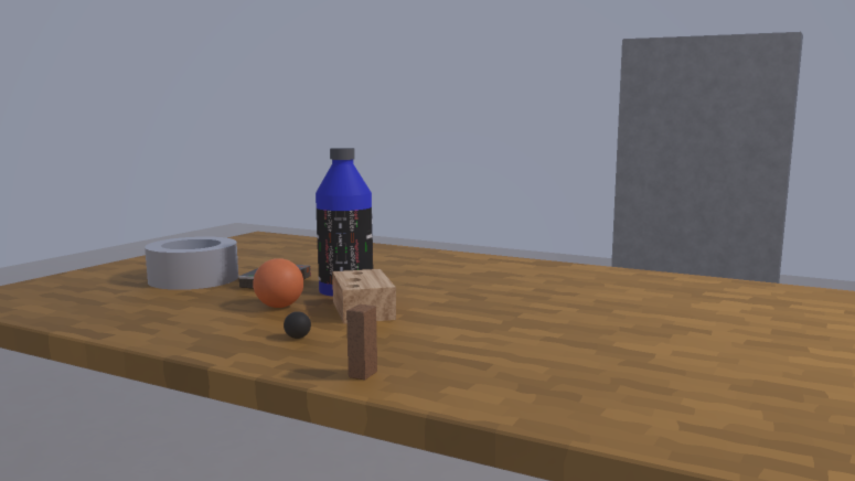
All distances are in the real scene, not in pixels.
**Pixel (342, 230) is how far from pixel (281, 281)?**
10 cm

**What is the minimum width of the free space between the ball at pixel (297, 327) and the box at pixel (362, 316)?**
10 cm

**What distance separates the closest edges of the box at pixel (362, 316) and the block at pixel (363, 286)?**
15 cm

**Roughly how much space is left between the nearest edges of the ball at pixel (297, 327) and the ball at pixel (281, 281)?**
8 cm

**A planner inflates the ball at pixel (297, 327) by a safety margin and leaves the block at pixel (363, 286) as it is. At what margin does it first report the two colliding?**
5 cm

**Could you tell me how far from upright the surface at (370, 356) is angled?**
0 degrees

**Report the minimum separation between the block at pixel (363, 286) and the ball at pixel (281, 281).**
3 cm

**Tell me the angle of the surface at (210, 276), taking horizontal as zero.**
90 degrees

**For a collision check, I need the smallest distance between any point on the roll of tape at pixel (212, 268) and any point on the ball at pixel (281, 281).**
12 cm

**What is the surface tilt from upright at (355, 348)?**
0 degrees

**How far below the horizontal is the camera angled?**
10 degrees

